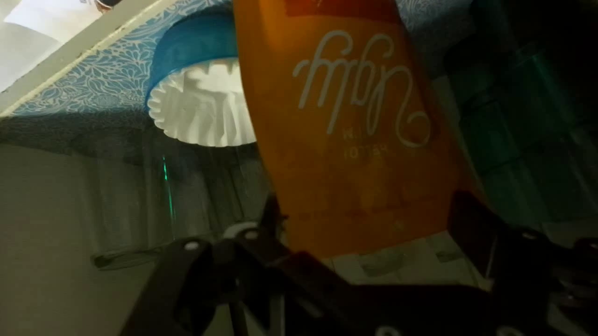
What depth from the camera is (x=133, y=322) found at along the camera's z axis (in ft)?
0.26

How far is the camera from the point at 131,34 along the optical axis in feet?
0.80

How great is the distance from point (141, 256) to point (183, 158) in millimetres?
111

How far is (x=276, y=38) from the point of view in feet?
0.55

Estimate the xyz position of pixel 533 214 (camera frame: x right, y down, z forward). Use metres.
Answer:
(0.211, 0.041, 0.312)

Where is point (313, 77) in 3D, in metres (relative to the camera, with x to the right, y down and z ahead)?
(0.005, -0.043, 0.162)

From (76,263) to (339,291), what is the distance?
34.5 centimetres

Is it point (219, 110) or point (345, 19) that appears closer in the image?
point (345, 19)

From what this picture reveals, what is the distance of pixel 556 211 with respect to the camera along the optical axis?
283 mm

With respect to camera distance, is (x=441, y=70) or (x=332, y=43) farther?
(x=441, y=70)

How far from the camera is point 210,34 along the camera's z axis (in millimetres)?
235

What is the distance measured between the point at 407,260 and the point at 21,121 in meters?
0.41

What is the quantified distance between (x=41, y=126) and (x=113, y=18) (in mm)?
152

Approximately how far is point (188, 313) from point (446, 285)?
0.07 m

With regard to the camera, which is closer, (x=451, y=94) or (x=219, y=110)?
(x=219, y=110)

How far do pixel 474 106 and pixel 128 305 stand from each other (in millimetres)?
427

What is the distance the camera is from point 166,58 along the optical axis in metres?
0.23

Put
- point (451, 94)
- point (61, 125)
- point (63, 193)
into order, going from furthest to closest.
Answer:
point (451, 94) → point (63, 193) → point (61, 125)

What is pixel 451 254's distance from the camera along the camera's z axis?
0.38 metres

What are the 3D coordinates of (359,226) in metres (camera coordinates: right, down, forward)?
(0.026, 0.025, 0.150)

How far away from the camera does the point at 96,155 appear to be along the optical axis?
14.45 inches

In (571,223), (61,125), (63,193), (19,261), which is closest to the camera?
(571,223)

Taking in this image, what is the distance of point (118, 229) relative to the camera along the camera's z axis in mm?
346
